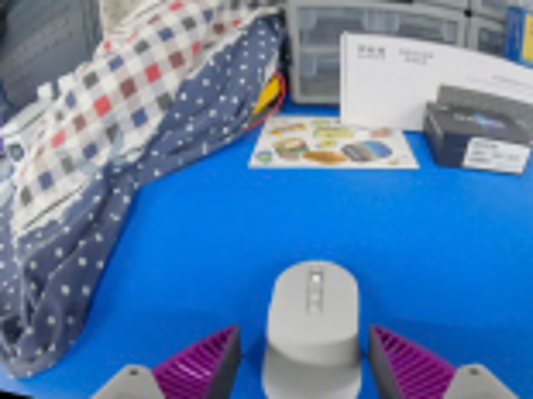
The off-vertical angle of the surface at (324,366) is 75°.
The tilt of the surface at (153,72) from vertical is 18°.
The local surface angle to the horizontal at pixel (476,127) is 5°.
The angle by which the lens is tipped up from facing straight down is 51°.
